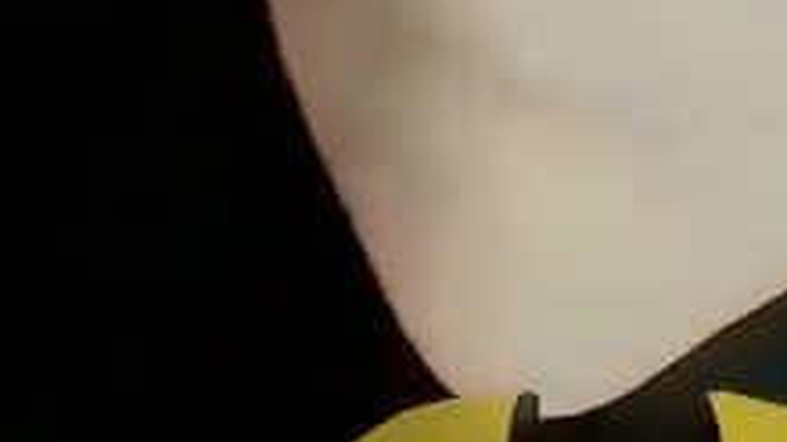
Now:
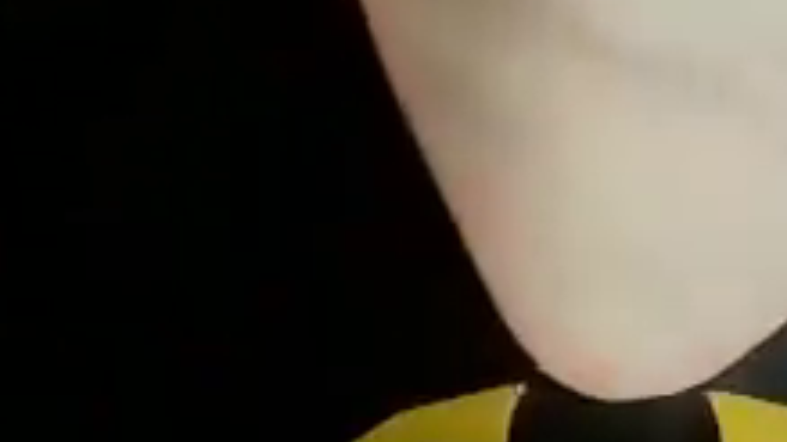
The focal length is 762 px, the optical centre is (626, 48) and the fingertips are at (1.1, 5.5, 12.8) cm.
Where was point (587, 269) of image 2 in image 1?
[502, 301]
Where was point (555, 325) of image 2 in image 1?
[473, 361]
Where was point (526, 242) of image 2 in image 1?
[445, 284]
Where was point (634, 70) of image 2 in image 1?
[557, 109]
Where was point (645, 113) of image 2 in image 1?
[563, 151]
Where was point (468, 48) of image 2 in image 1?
[391, 97]
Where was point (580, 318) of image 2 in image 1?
[498, 353]
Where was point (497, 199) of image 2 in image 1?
[417, 243]
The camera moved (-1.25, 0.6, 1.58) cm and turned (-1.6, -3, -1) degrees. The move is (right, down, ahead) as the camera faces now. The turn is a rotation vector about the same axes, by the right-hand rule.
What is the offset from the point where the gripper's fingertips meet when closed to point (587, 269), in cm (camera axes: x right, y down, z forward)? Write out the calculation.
Match in image 1: (502, 301)
Lens distortion: too large to triangulate
Depth ~ 16.8 cm
Right of the camera = (x - centre x) * depth / focal length = (587 - 626) * 16.8 / 762 = -0.9 cm
Down from the camera = (y - centre y) * depth / focal length = (269 - 48) * 16.8 / 762 = 4.9 cm
Offset = (right, down, depth) - fingertips = (-0.9, 4.9, 16.8) - (1.1, 5.5, 12.8) = (-2.0, -0.6, 4.0) cm
Between the fingers? no
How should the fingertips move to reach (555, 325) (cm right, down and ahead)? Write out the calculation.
Match in image 1: (473, 361)
Lens distortion: too large to triangulate
Depth ~ 15.6 cm
Right of the camera ~ -1.5 cm
Down from the camera ~ 6.0 cm
Offset = (right, down, depth) - fingertips = (-1.5, 6.0, 15.6) - (1.1, 5.5, 12.8) = (-2.6, 0.5, 2.8) cm
Between the fingers? no
